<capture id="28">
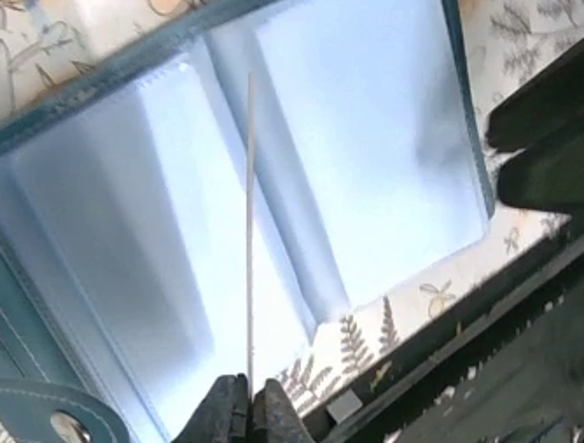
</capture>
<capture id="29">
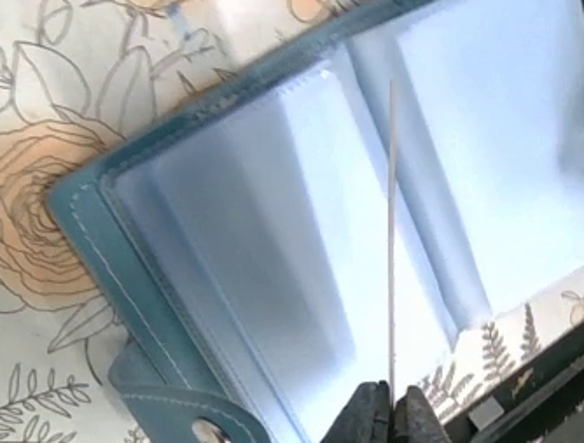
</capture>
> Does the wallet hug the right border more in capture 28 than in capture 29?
no
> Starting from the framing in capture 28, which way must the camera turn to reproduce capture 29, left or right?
left
